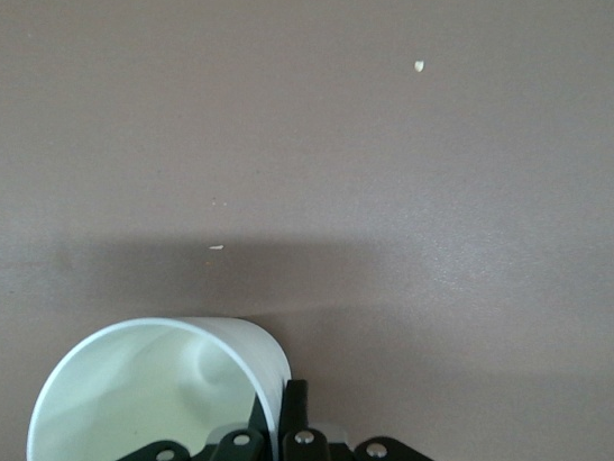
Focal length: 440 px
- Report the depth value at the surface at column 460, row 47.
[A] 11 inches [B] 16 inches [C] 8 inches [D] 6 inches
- C
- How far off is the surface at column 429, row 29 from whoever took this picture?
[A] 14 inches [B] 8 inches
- B
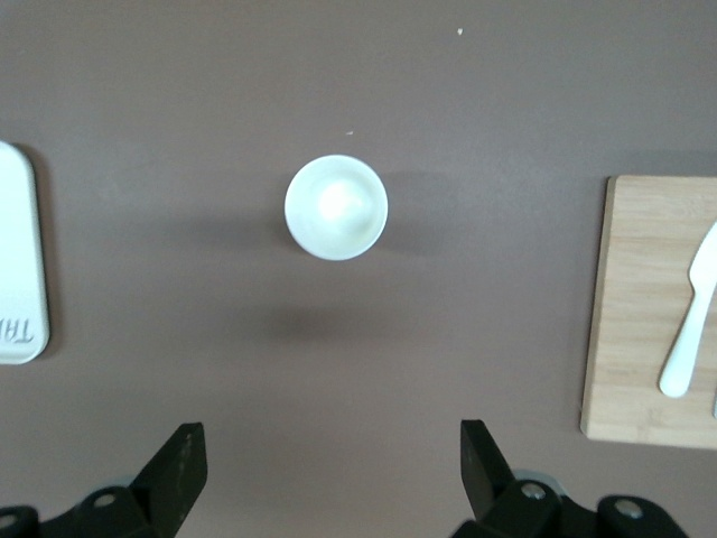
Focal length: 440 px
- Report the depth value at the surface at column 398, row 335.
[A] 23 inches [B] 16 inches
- B
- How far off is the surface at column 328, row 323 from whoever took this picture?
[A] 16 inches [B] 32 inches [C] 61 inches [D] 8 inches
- A
